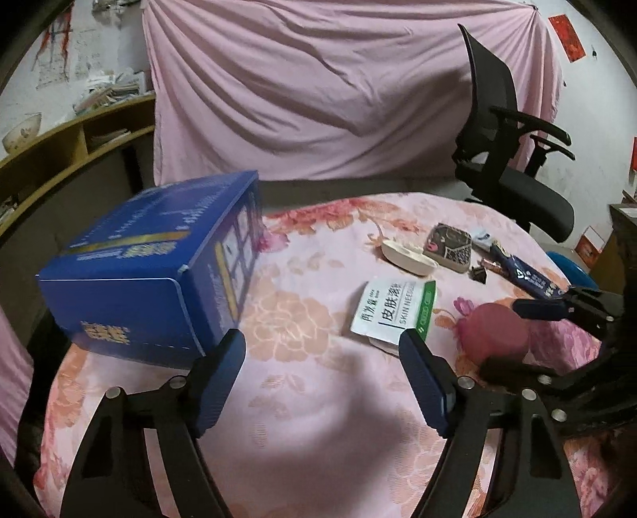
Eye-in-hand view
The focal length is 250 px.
**Question:** please estimate depth for the point at 135,146
**Answer:** Seen from the camera, the point at 135,146 lies at a depth of 0.892 m.

**Question:** Work out how far the point at 491,334 is from the camera's viewpoint.
**Answer:** The point at 491,334 has a depth from the camera of 0.127 m.

**Question:** What distance separates the point at 135,146 from the point at 164,161?
**Answer:** The 3D distance between the point at 135,146 and the point at 164,161 comes to 0.371 m.

**Question:** Verify: the point at 164,161 has smaller depth from the camera than the point at 503,359. True or false?
**Answer:** False

**Question:** Say whether the point at 309,120 sits closer to the lens than the point at 485,234 does. True or false?
**Answer:** False

**Question:** Between the point at 485,234 and the point at 503,359, what's the distance?
**Answer:** The segment joining the point at 485,234 and the point at 503,359 has a length of 0.218 m.

**Question:** Does the point at 182,223 lie beyond 0.07 m of the camera? True or false?
**Answer:** True

